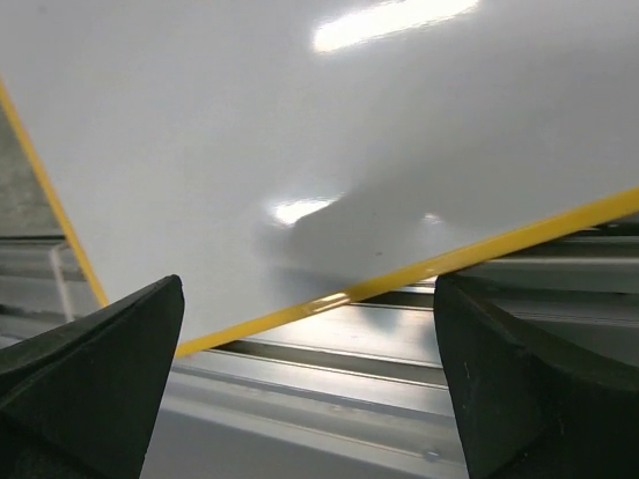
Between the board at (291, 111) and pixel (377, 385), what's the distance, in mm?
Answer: 107 mm
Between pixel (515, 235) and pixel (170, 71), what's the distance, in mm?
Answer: 144 mm
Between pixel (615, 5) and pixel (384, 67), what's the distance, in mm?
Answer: 61 mm
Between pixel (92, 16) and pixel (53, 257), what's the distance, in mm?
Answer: 135 mm
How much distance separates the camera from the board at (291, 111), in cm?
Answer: 16.1 cm
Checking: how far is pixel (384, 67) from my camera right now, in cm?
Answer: 14.1 cm
